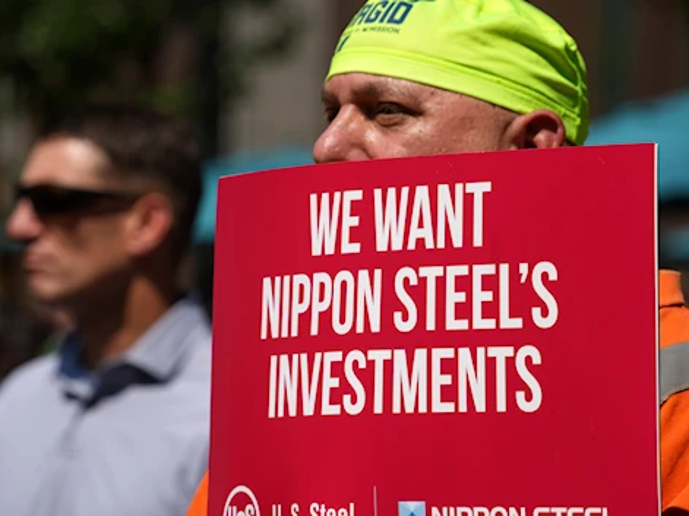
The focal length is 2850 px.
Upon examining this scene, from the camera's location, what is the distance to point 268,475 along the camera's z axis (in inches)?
153

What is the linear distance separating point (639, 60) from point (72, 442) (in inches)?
1076

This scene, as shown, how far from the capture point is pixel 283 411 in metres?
3.91

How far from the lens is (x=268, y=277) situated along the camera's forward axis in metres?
4.03

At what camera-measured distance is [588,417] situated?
3.55 m

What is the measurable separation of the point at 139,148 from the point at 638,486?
4.21 metres

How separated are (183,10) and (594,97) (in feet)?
32.5

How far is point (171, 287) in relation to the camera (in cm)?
753

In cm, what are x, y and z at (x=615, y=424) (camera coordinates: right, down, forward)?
(33, 21, 352)

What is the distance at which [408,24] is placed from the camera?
4.44m

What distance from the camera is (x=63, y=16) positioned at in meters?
22.1

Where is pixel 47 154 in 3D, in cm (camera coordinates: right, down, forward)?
(-78, -27, 747)

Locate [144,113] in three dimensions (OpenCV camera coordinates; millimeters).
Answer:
(-537, -388, 7657)

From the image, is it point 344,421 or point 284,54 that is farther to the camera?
point 284,54

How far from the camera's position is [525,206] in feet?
12.2

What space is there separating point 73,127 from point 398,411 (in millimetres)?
3861

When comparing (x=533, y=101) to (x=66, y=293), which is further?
(x=66, y=293)

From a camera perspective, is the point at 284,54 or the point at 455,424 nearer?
the point at 455,424

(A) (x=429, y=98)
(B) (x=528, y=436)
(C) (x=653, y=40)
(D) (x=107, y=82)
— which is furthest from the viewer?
(C) (x=653, y=40)

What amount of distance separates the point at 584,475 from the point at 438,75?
1011mm

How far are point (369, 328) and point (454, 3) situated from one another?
2.71ft

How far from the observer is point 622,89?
31755mm

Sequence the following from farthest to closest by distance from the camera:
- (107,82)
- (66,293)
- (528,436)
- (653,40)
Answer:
(653,40) → (107,82) → (66,293) → (528,436)
